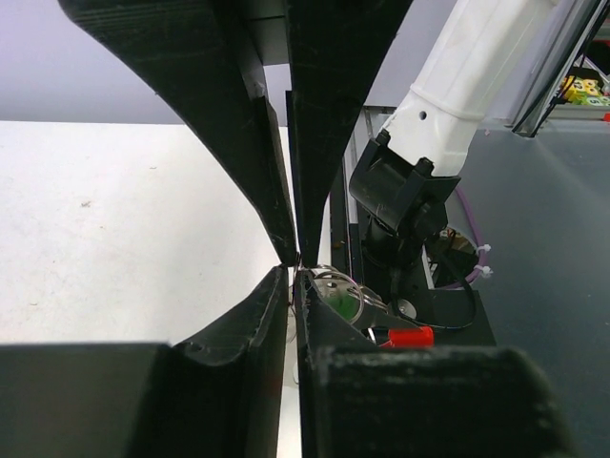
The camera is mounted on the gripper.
Q1. Let me know the depth of the spot at <344, 33>.
A1. 69 mm

Q2. Does the gap between the lens and the spot at <503, 168> exceed 1000 mm?
A2. No

Q3. What's the camera's distance to the spot at <384, 230>?
A3. 385 mm

Q4. Distance of the spot at <113, 117> from camera < 1000 mm?
A4. Yes

